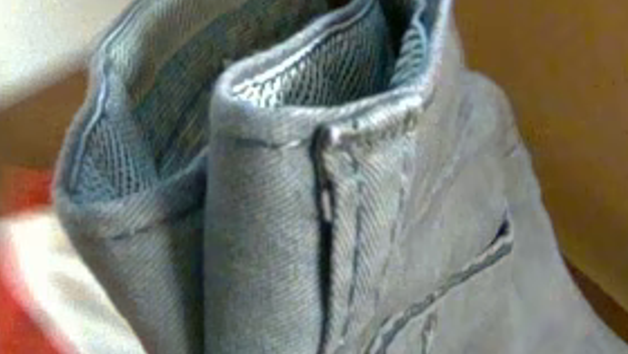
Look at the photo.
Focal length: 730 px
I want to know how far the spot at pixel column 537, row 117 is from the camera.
The spot at pixel column 537, row 117 sits about 0.540 m away.

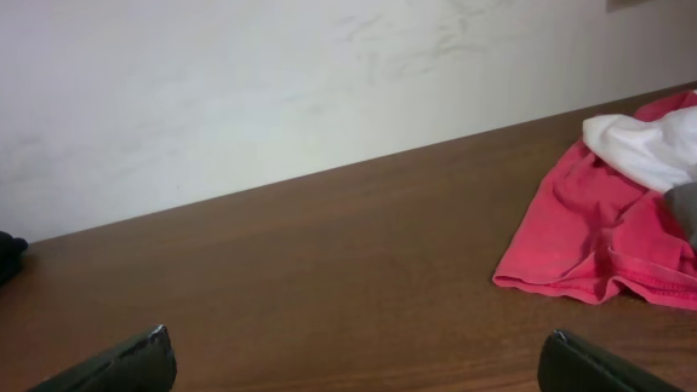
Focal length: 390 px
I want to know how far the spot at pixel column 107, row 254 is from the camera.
The spot at pixel column 107, row 254 sits about 0.595 m away.

